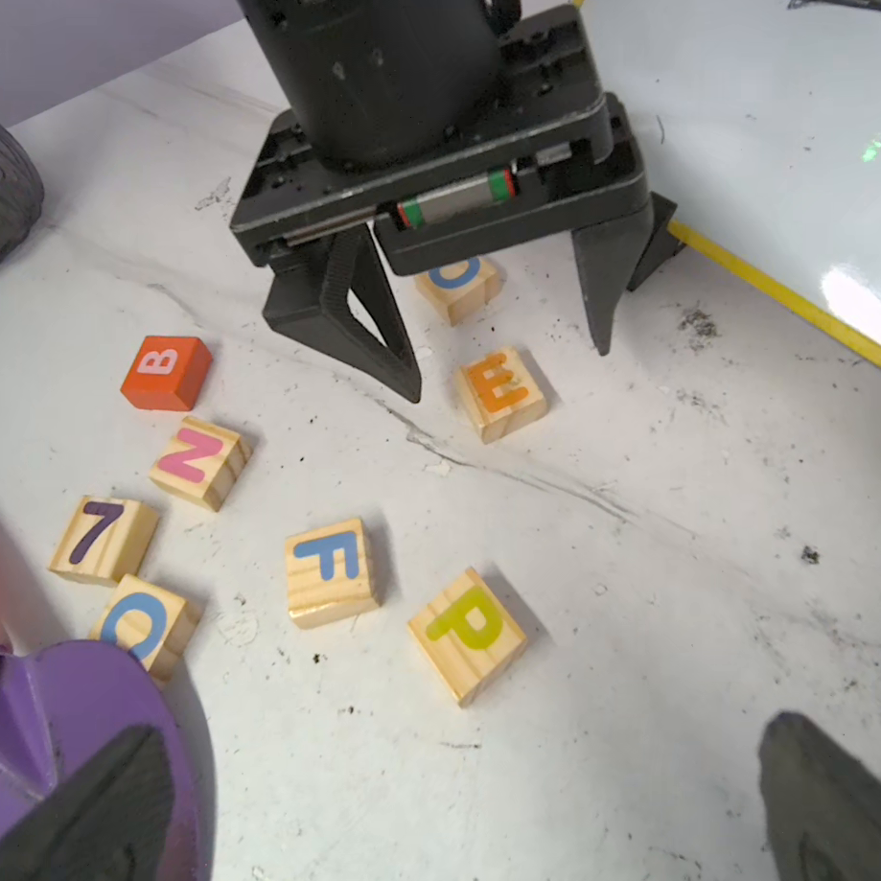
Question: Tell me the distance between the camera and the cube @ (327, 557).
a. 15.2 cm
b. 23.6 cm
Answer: b.

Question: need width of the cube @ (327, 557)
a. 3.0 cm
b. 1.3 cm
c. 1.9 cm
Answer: a.

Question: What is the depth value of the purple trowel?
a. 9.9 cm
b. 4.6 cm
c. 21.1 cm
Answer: c.

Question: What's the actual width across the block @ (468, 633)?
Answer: 2.9 cm.

